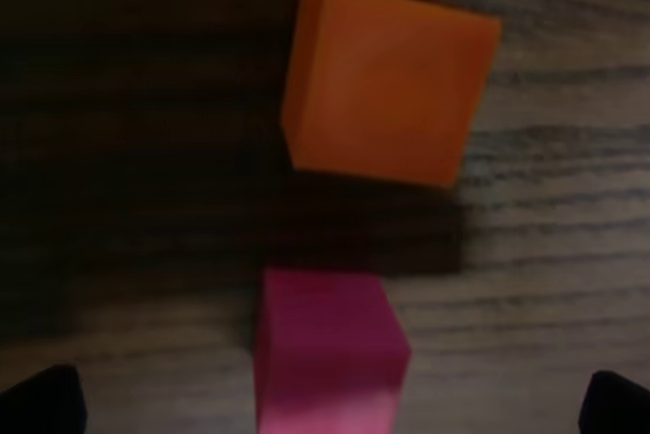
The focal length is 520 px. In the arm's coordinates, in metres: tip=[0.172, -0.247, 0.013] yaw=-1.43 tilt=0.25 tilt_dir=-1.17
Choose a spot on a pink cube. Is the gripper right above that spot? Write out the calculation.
Pink cube: pixel (331, 347)
Going straight down, the gripper lands at: (326, 402)
Offset right in the picture: about 0.001 m
Offset up in the picture: about 0.013 m
Picture right, in the arm's axes = (cos(yaw), sin(yaw)) = (cos(-1.43), sin(-1.43)) = (0.140, -0.990)
Picture up, in the arm's axes = (-sin(yaw), cos(yaw)) = (0.990, 0.140)
Move = offset right * picture right + offset up * picture up = 0.001 * (0.140, -0.990) + 0.013 * (0.990, 0.140) = (0.013, 0.001) m
New position = tip + move = (0.172, -0.247) + (0.013, 0.001) = (0.185, -0.246) m
Distance to move = sqrt(0.013^2 + 0.001^2) = 0.013 m
Lined up (within 0.02 m)? 0.013 < 0.02, so yes
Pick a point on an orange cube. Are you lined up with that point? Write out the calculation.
Orange cube: pixel (392, 55)
Going straight down, the gripper lands at: (326, 402)
Offset right in the picture: about 0.010 m
Offset up in the picture: about 0.062 m
Picture right, in the arm's axes = (cos(yaw), sin(yaw)) = (cos(-1.43), sin(-1.43)) = (0.140, -0.990)
Picture up, in the arm's axes = (-sin(yaw), cos(yaw)) = (0.990, 0.140)
Move = offset right * picture right + offset up * picture up = 0.010 * (0.140, -0.990) + 0.062 * (0.990, 0.140) = (0.063, -0.001) m
New position = tip + move = (0.172, -0.247) + (0.063, -0.001) = (0.235, -0.248) m
Distance to move = sqrt(0.063^2 + (-0.001)^2) = 0.063 m
Lined up (within 0.02 m)? 0.063 >= 0.02, so no
